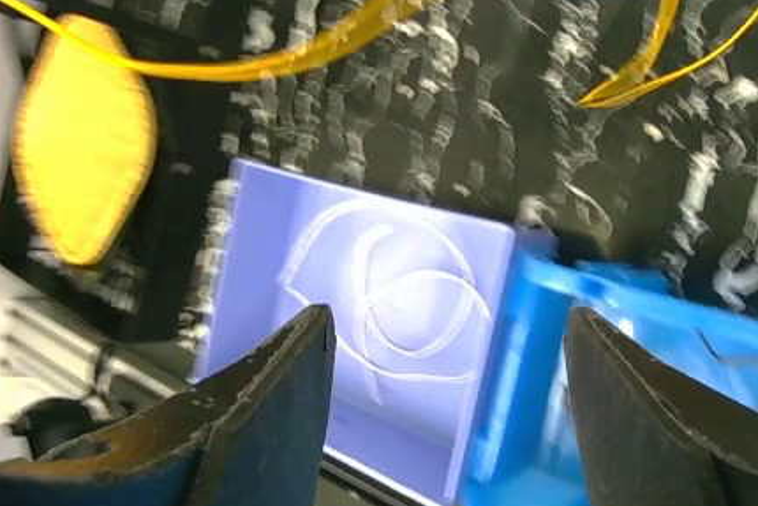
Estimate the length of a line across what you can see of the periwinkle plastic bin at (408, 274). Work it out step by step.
True size ≈ 18.1 cm
Opposite edges: (333, 453), (394, 200)
Size in the image = √((394 − 333)² + (453 − 200)²) = 260 px
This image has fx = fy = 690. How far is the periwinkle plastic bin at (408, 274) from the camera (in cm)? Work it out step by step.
Depth = focal length × true size ÷ size in the image = 690 × 18.1 ÷ 260 = 48.0 cm
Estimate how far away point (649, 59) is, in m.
0.422
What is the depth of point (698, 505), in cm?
6.9
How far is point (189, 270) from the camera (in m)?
0.584
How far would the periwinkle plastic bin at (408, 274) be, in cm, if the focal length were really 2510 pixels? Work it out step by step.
Depth = focal length × true size ÷ size in the image = 2510 × 18.1 ÷ 260 = 174.7 cm
